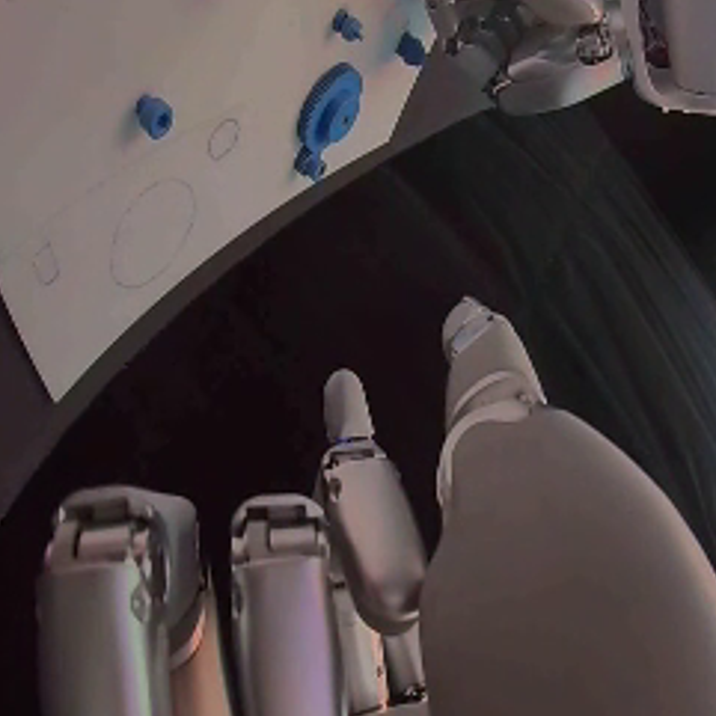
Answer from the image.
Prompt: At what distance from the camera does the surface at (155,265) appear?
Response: About 0.26 m.

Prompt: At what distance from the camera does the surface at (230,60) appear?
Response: About 0.21 m.

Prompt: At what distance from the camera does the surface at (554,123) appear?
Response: About 1.61 m.

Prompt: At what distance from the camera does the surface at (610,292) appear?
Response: About 1.17 m.

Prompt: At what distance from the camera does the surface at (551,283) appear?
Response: About 1.02 m.

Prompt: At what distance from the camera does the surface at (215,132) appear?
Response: About 0.24 m.

